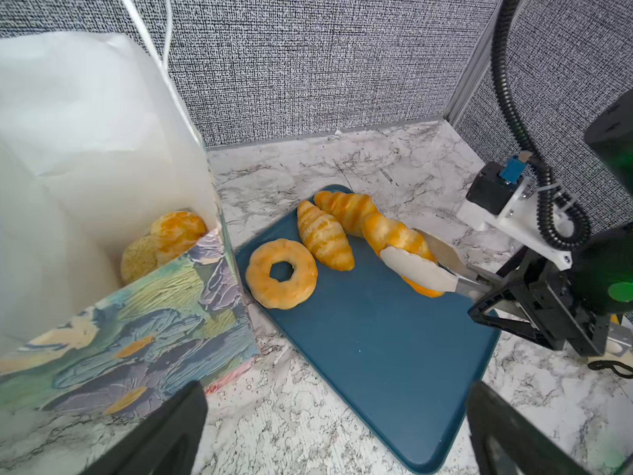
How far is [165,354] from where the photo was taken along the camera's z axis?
7.63 inches

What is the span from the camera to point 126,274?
1.135 ft

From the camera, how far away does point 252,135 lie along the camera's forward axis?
60.5 centimetres

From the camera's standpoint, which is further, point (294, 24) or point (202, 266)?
point (294, 24)

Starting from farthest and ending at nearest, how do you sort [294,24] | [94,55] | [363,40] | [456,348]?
[363,40]
[294,24]
[456,348]
[94,55]

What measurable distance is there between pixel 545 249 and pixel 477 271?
0.09 m

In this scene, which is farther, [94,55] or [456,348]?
[456,348]

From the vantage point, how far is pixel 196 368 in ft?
0.80

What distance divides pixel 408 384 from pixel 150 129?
1.381ft

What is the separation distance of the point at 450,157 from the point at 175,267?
0.68 metres

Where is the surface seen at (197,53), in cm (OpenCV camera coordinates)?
(-19.8, -28.8, 46.8)

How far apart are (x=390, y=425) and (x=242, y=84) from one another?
582mm

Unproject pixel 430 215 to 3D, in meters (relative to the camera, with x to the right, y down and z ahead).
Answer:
(0.236, -0.041, 0.533)

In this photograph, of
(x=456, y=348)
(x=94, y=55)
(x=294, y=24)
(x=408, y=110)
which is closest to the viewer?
(x=94, y=55)

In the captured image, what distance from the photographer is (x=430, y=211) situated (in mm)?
538

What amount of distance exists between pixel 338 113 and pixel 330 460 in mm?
623

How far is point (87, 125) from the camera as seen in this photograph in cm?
25.9

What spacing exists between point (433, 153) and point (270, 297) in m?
0.52

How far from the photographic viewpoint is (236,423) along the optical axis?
31.8cm

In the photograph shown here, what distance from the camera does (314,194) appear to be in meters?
0.50

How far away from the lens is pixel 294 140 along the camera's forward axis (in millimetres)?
609

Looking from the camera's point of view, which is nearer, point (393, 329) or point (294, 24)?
point (393, 329)

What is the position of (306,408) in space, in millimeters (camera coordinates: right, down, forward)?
(-12, 200, 332)
